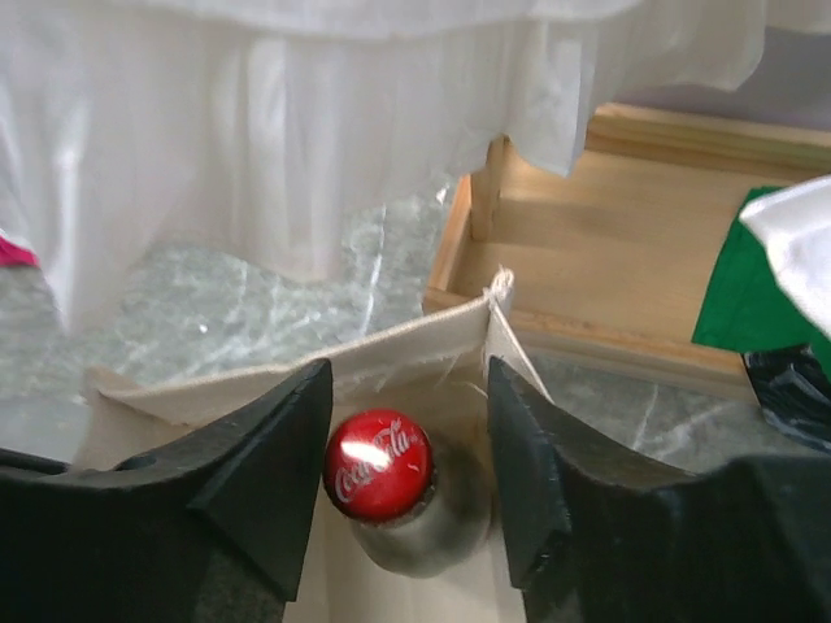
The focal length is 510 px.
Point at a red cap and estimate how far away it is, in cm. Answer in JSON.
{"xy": [379, 457], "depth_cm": 11.8}
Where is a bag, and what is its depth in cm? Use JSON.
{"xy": [422, 369], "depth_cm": 18.3}
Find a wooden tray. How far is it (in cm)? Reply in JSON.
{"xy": [610, 247], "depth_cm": 45.3}
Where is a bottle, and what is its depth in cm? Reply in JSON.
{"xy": [410, 489], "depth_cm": 11.6}
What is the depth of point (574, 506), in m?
0.062
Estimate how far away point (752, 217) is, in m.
0.177
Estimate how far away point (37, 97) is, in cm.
12.4
